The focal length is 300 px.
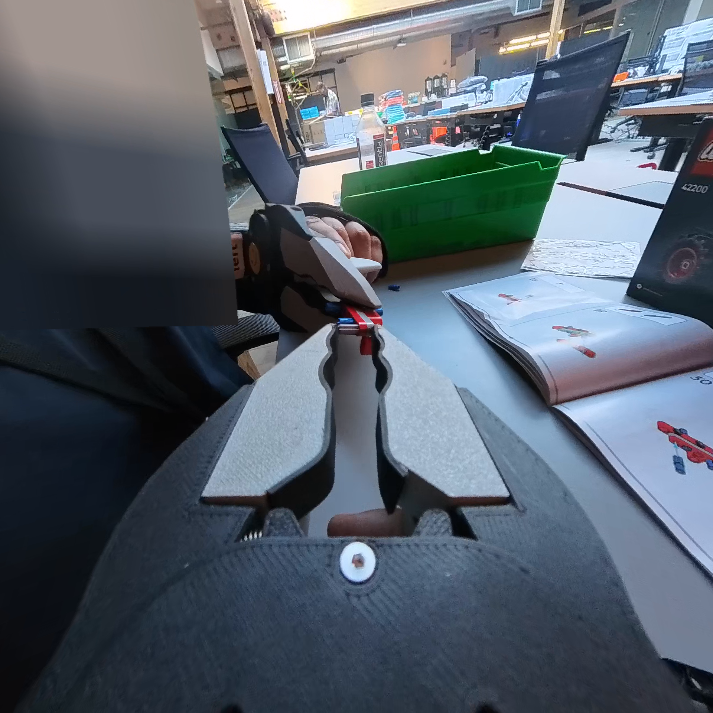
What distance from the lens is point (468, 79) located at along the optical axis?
16.323 ft

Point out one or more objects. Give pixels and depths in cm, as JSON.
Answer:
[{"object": "green bin", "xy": [443, 208], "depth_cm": 39.8}, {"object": "loose blue pin", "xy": [393, 287], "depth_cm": 38.9}, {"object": "open instruction booklet", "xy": [578, 347], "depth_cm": 22.0}]

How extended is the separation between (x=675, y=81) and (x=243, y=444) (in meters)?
5.877

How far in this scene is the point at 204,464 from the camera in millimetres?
70

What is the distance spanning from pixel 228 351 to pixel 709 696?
531 millimetres

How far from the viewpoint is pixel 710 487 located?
0.156 m

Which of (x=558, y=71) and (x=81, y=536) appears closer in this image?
(x=81, y=536)

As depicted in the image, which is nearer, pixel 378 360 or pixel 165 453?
pixel 378 360

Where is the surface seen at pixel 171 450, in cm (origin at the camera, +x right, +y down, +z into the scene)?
(-14.6, 7.5, 23.7)

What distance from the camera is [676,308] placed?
0.857 feet

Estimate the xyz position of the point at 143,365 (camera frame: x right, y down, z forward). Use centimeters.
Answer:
(-16.6, 0.7, 23.3)

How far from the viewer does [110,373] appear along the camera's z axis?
0.709 feet

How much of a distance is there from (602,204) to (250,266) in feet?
1.945

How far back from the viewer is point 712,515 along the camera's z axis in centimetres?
14.7

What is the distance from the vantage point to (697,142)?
22.2 centimetres

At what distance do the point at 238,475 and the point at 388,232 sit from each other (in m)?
0.411

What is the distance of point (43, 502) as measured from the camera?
0.522ft

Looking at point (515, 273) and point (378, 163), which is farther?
point (378, 163)
